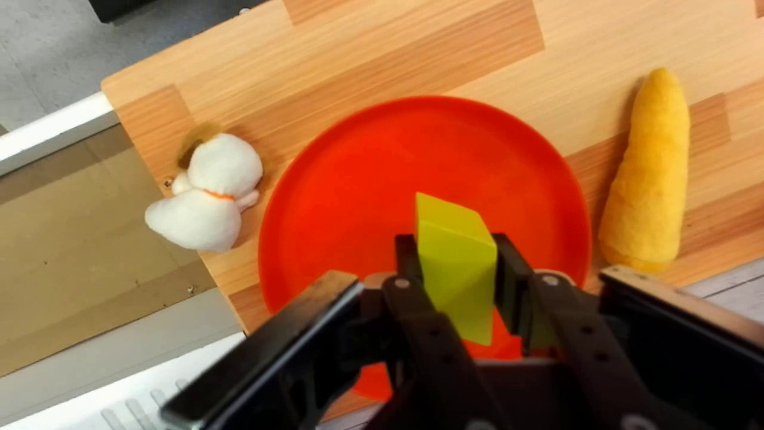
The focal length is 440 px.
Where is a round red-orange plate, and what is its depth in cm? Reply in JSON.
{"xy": [358, 178], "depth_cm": 24.7}
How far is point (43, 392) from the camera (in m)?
0.324
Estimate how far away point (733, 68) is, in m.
0.239
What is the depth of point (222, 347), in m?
0.280
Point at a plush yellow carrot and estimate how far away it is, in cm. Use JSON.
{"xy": [647, 173], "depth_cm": 22.7}
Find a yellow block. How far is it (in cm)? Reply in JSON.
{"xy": [456, 269], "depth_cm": 15.2}
